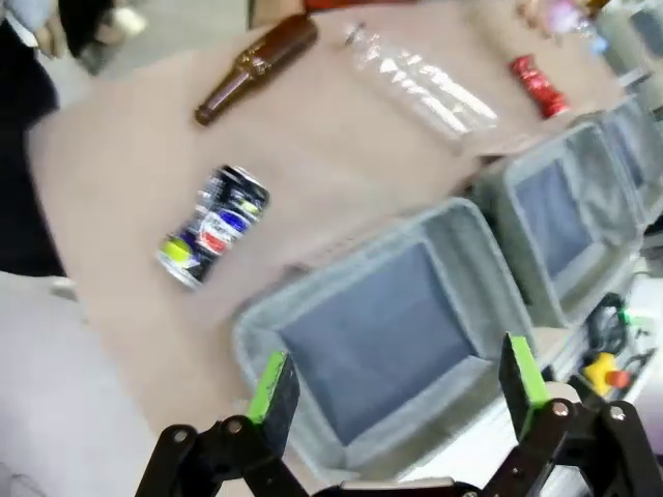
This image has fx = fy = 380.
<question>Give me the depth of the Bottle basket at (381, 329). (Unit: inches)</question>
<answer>~16.6 in</answer>
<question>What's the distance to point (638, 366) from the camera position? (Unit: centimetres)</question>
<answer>~71.9 cm</answer>
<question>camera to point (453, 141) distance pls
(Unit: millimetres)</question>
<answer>~501 mm</answer>
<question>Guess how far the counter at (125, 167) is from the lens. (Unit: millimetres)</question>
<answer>~376 mm</answer>
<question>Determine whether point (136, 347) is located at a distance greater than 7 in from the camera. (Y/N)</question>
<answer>Y</answer>
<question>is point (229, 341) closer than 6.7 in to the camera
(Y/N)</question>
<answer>N</answer>
